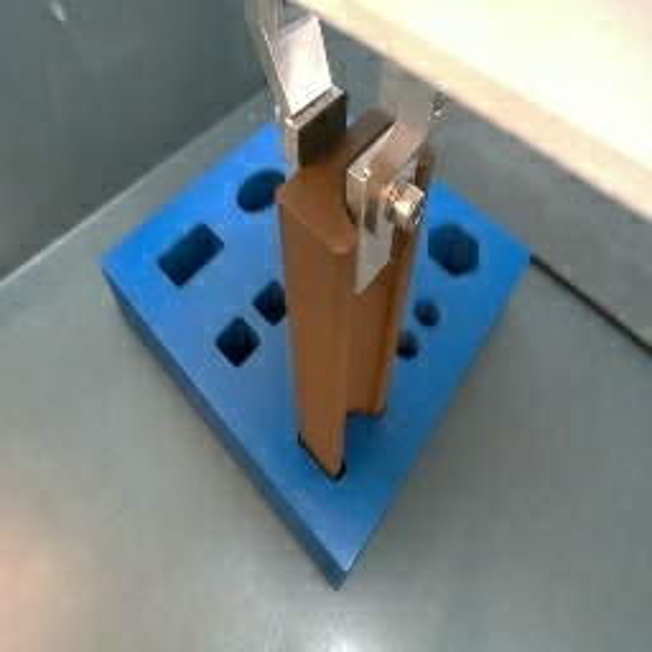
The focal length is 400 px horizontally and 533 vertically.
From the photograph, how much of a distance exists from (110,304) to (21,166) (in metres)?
0.11

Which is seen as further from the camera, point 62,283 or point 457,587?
point 62,283

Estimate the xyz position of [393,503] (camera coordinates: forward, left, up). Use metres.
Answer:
(0.269, -0.051, -0.090)

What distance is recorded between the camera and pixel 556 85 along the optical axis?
66 mm

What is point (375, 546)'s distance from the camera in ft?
0.84

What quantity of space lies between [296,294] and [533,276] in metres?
0.30

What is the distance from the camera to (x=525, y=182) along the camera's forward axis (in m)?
0.36

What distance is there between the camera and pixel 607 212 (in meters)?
0.32

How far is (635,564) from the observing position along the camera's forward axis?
0.26 meters

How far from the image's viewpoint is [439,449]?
287mm

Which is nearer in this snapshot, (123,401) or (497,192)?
(123,401)

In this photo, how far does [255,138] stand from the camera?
34.9 centimetres

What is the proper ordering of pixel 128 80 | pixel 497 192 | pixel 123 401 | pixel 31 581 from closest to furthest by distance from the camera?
pixel 31 581 < pixel 123 401 < pixel 128 80 < pixel 497 192

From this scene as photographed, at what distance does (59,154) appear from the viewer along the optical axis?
0.33 metres

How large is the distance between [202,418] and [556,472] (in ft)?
0.84

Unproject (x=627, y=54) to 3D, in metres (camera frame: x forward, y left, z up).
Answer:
(0.063, -0.050, 0.033)

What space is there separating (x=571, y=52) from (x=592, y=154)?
0.01 m

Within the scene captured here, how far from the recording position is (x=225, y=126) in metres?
0.43

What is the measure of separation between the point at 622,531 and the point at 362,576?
0.595 ft

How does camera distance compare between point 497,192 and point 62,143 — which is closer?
point 62,143

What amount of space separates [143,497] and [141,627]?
58 mm

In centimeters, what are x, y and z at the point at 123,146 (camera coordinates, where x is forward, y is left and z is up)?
(36.8, 18.2, 12.5)

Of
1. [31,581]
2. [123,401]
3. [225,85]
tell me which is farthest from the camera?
[225,85]
